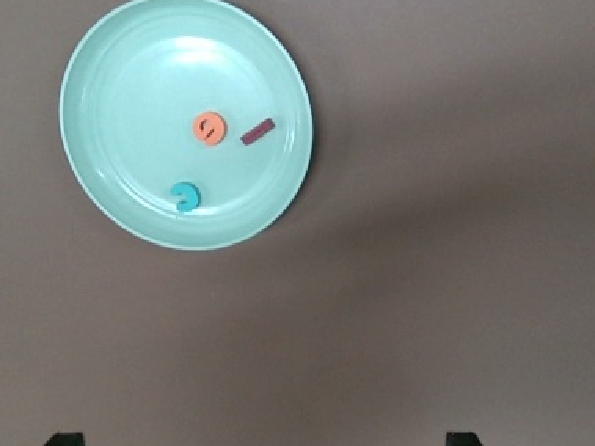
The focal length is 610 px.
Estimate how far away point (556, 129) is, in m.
0.464
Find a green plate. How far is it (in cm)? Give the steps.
Location: (170, 58)
Endpoints: (60, 121), (311, 121)
Span in pixels = 311 - 60 = 251 px
Real span ~ 19.7 cm
Distance = focal length * real span / span in pixels = 610 * 19.7 / 251 = 47.9 cm
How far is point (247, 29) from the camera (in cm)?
44.7
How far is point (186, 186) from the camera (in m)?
0.495
